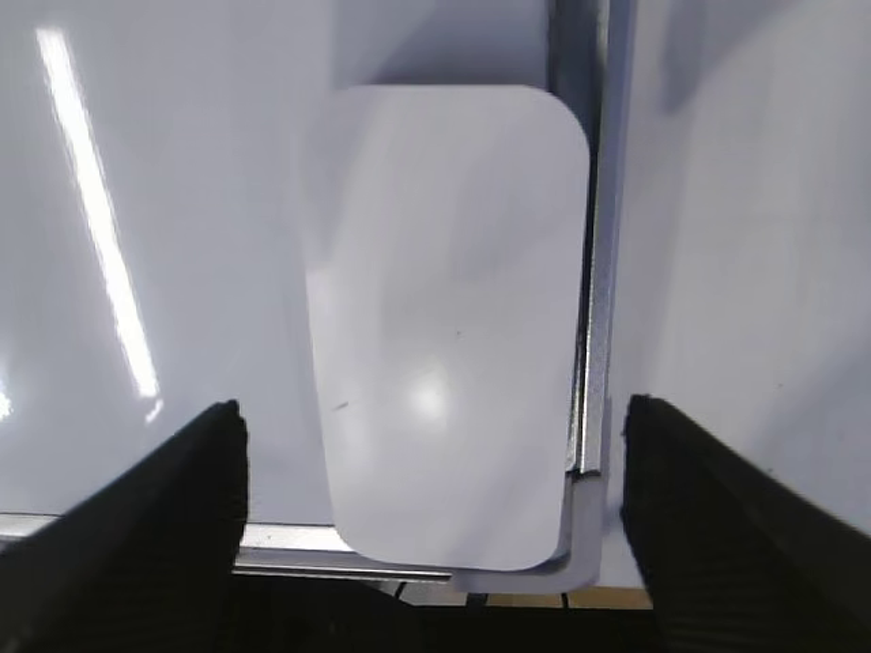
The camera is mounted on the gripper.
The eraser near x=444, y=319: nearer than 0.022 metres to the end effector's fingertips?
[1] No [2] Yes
1
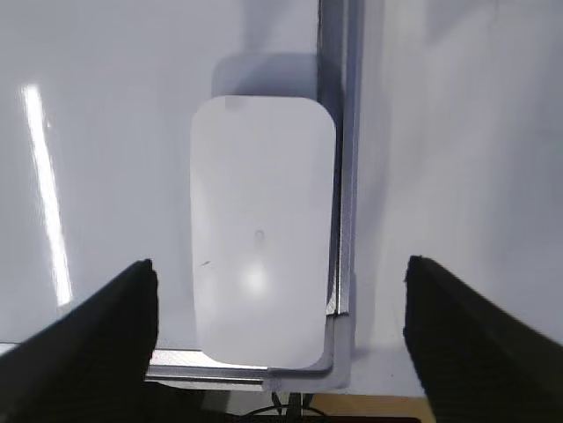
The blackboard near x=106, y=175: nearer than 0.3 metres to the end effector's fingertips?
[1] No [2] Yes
2
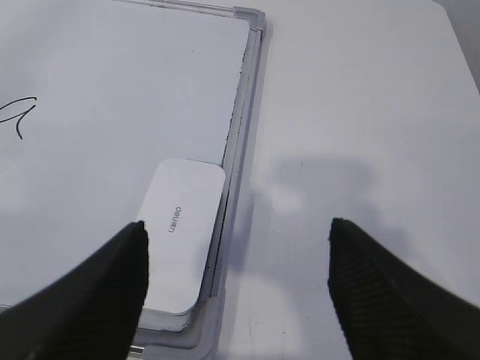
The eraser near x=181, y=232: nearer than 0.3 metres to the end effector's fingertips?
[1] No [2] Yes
2
